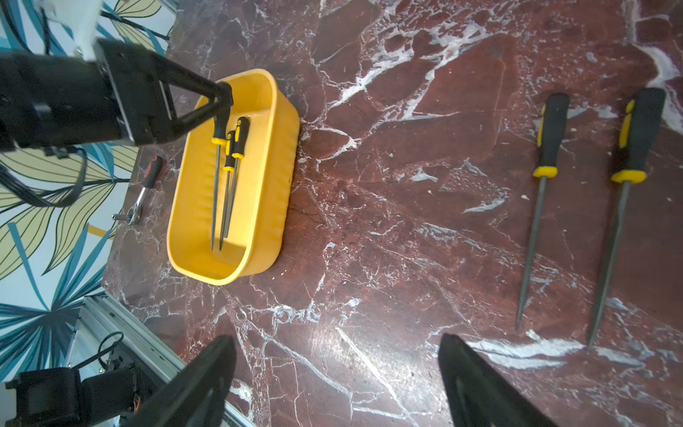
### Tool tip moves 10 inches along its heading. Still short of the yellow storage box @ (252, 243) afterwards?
no

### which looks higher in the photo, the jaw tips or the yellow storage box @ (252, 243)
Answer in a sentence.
In the photo, the yellow storage box @ (252, 243) appears higher than the jaw tips.

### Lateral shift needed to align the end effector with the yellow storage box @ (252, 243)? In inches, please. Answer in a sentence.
To line the gripper up with the yellow storage box @ (252, 243), it needs to move 3.5 inches left.

